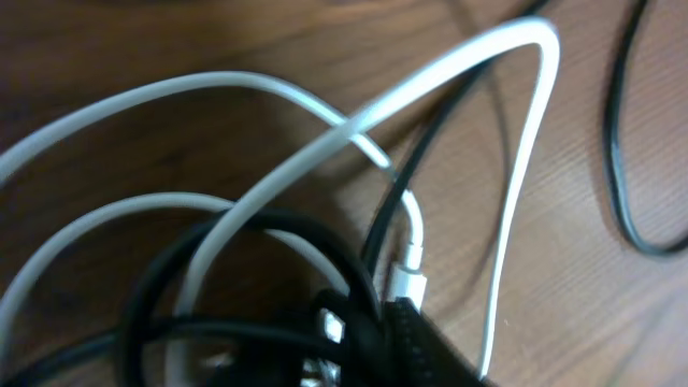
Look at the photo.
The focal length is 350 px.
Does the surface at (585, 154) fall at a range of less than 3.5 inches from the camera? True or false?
False
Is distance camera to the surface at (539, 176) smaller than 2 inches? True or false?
False
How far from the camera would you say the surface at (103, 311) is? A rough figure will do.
3 inches
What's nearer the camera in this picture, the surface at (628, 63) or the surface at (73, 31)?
The surface at (73, 31)
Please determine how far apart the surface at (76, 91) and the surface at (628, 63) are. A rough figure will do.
7 inches
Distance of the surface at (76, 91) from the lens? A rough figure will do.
3 inches
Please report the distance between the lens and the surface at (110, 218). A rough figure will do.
3 inches
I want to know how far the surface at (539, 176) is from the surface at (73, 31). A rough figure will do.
6 inches
